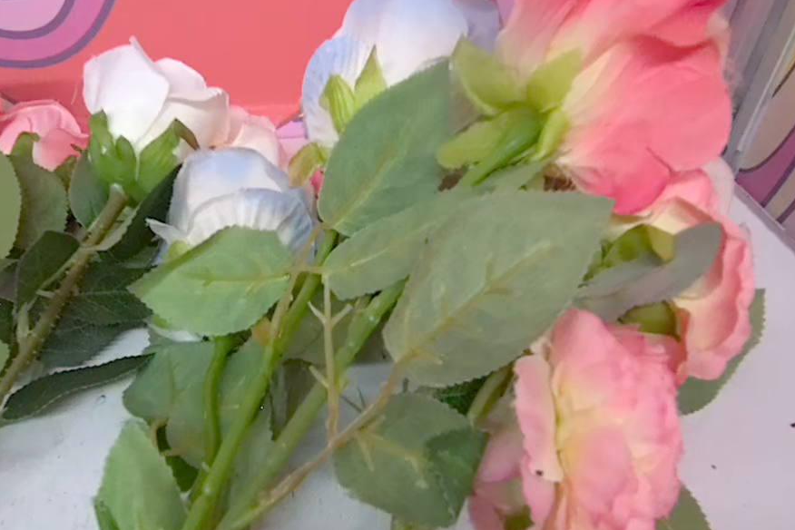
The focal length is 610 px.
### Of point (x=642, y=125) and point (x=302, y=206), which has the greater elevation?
point (x=642, y=125)

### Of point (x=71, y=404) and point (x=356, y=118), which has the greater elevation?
point (x=356, y=118)

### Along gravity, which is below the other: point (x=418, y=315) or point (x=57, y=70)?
point (x=57, y=70)

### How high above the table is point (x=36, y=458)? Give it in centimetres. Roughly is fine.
0 centimetres

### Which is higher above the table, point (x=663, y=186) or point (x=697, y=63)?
point (x=697, y=63)

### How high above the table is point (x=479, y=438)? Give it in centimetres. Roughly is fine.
5 centimetres

